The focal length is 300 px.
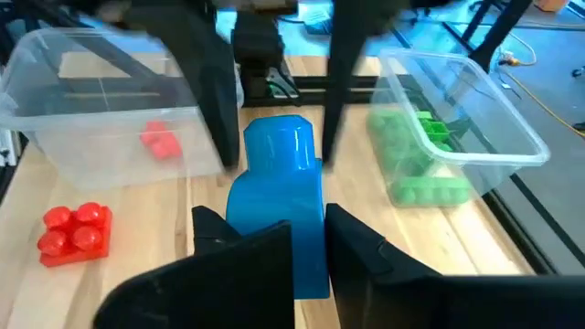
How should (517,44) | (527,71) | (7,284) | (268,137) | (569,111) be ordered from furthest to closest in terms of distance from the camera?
(517,44)
(527,71)
(569,111)
(7,284)
(268,137)

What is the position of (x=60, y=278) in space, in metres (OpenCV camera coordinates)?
(-0.275, 0.132, 0.339)

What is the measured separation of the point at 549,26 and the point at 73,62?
482.4 cm

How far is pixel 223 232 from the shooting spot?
8.1cm

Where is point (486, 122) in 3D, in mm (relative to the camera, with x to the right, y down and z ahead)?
(313, -71, 489)

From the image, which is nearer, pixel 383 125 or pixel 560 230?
pixel 383 125

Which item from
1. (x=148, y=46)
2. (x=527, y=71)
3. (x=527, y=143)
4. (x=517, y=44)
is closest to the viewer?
(x=527, y=143)

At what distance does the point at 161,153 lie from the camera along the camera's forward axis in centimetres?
39.2

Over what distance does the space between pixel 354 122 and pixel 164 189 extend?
370 millimetres

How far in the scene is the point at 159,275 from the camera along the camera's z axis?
0.154ft

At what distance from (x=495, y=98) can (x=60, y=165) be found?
630mm

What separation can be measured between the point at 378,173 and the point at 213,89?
1.406 feet

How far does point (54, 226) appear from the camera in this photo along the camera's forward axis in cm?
34.1

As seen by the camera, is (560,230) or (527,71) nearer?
(560,230)

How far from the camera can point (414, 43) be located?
9.035 feet

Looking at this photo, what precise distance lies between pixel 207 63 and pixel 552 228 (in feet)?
6.954

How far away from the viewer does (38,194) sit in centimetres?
39.9

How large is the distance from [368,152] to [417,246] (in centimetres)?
18.8

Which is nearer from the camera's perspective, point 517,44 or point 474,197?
point 474,197

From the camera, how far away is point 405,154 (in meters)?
0.429

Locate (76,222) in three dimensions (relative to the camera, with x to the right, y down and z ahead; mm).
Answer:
(-266, 69, 351)

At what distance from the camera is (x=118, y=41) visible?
1.415ft

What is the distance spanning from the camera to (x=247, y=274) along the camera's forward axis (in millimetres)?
64
